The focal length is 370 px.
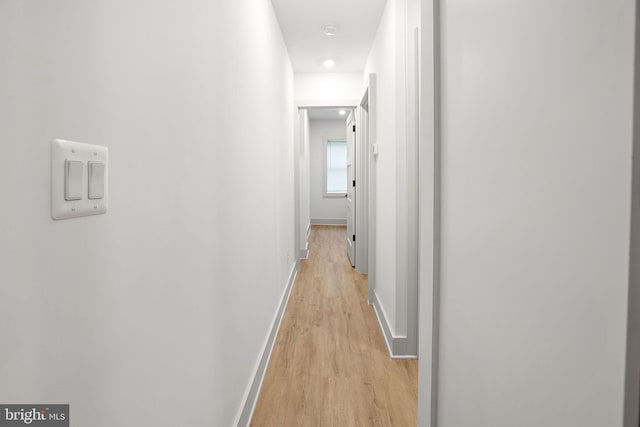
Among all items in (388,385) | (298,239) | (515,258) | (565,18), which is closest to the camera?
(565,18)

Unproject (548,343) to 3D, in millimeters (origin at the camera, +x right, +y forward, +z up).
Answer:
(409, 660, -233)

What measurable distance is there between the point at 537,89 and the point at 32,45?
82cm

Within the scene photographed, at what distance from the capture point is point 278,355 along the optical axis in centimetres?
256

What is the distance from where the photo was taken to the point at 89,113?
621 mm

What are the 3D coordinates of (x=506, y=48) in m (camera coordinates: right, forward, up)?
(0.40, 0.79, 0.36)

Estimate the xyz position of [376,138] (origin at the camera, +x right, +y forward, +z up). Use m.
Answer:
(0.53, 3.43, 0.70)

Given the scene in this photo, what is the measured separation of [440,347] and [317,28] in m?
3.08

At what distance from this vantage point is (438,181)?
3.96 feet

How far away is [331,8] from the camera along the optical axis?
9.73 feet

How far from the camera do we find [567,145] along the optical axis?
2.01 feet

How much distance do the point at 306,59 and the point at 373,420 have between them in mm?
3732

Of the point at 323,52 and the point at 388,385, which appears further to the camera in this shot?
the point at 323,52

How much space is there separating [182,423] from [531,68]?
1.24 meters

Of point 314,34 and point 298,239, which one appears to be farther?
point 298,239

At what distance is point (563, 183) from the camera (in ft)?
2.04

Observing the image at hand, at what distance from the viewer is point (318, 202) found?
9.45 m

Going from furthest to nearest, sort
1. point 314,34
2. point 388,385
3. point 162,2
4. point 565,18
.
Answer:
point 314,34
point 388,385
point 162,2
point 565,18

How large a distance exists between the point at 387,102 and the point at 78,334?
263 centimetres

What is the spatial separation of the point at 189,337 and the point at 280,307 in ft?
7.08

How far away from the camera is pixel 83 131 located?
0.60m

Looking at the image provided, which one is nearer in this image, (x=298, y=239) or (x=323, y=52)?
(x=323, y=52)

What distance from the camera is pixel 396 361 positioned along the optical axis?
2504 mm
